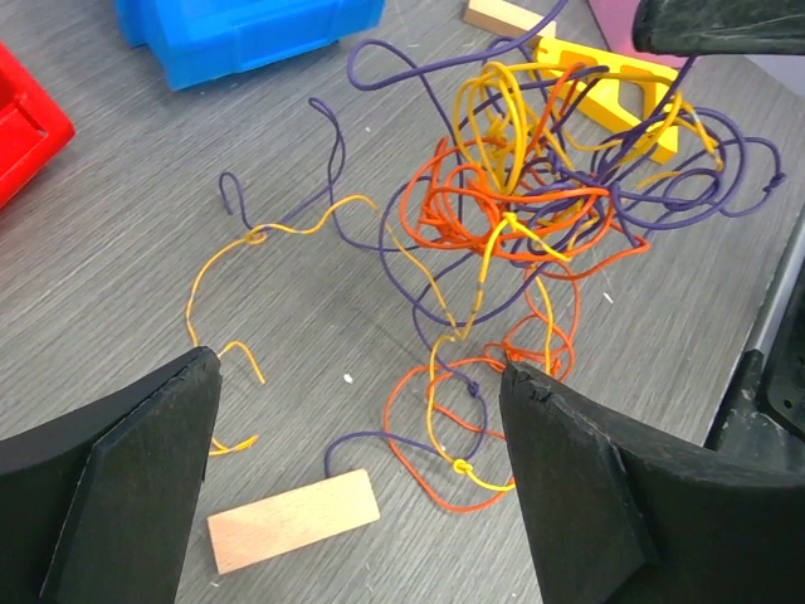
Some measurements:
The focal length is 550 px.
Which edge of the photo, right or left, is the blue bin near (211,38) nearer to? left
To make the centring error on the blue bin near (211,38) worse, should the camera be rotated right or left? right
